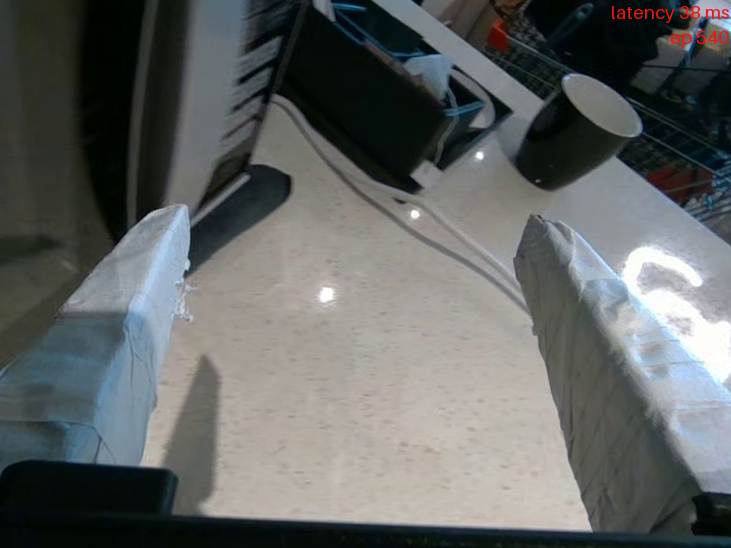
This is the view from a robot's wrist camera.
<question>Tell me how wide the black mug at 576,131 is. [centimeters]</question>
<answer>8.6 centimeters</answer>
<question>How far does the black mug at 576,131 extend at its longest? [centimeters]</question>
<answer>13.3 centimeters</answer>
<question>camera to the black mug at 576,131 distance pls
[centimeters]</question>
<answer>52.7 centimeters</answer>
